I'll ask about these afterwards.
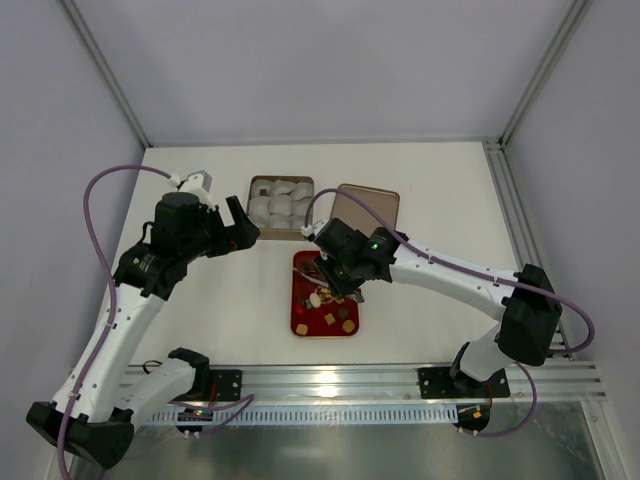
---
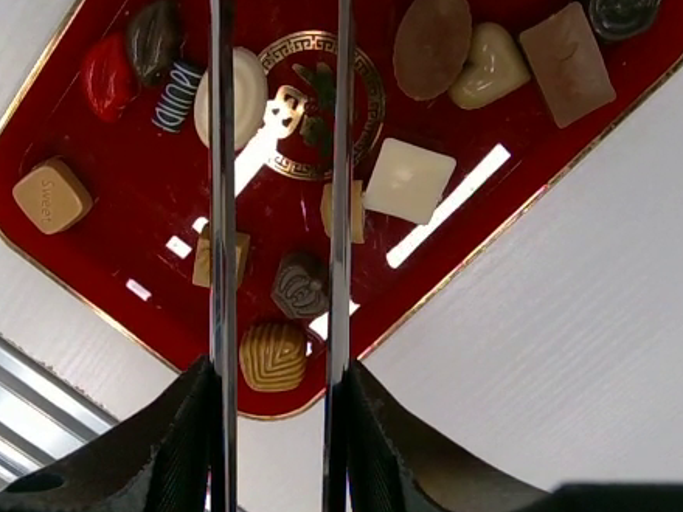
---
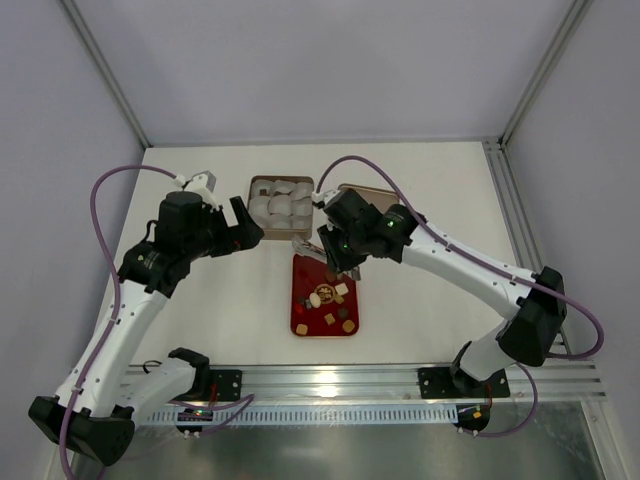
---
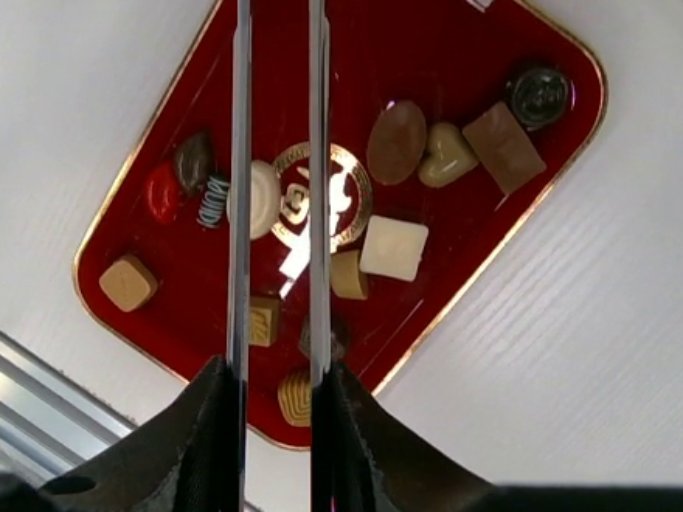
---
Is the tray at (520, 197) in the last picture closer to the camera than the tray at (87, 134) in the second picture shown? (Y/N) N
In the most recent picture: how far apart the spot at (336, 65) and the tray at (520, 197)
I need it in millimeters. 103
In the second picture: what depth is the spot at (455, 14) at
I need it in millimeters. 209
